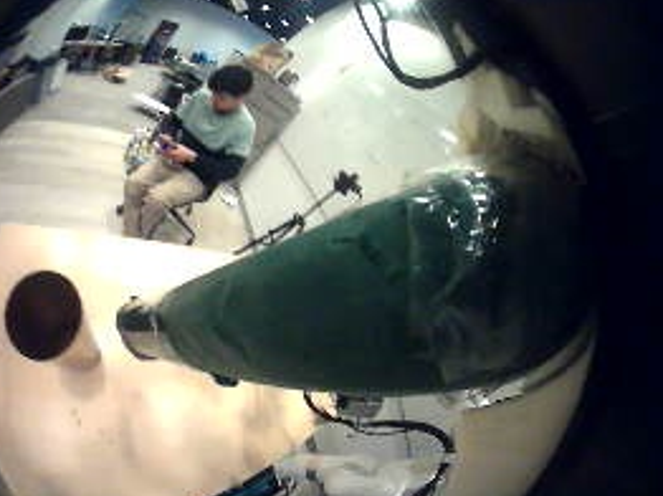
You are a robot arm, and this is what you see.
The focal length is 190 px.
The distance between the camera and the surface at x=282, y=155 comes out to 1.97 metres.
Behind the surface at x=378, y=186, at a greater camera distance, sits the surface at x=269, y=201, by 0.49 metres.
The camera sees the surface at x=193, y=423 at a depth of 0.24 metres.
Checking the surface at x=261, y=158 against the surface at x=375, y=193, the farther from the camera turns out to be the surface at x=261, y=158.
The distance of the surface at x=375, y=193 from the surface at x=378, y=186 is about 0.06 metres.
Measured point to point, the surface at x=269, y=201 and the surface at x=406, y=178 are 1.29 metres apart.
The distance from the camera to the surface at x=406, y=178 is 1.34 metres.
